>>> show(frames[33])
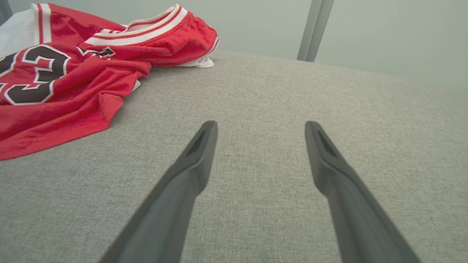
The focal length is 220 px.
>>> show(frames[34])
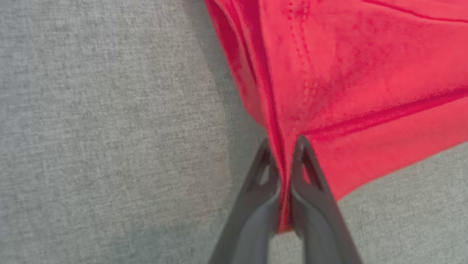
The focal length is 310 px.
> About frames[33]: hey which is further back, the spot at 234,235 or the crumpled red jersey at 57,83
the crumpled red jersey at 57,83
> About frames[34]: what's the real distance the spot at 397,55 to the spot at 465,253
about 4.8 in
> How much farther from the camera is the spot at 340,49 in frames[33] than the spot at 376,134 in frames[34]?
22.6 in
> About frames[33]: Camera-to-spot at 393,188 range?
about 8.0 in
